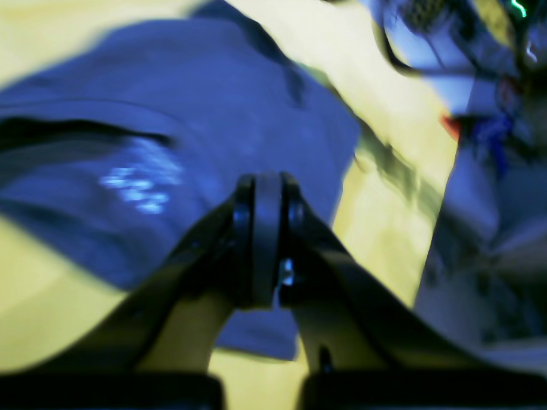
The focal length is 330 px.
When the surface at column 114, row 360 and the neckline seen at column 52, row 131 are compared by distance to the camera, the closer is the surface at column 114, row 360.
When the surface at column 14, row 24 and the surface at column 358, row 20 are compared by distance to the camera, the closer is the surface at column 14, row 24.
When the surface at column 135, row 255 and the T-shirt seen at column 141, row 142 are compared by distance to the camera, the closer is the surface at column 135, row 255.
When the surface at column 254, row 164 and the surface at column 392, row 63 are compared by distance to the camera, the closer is the surface at column 254, row 164.
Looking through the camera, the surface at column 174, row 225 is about 0.197 m away.
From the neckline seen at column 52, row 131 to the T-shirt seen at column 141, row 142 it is 0.049 m.
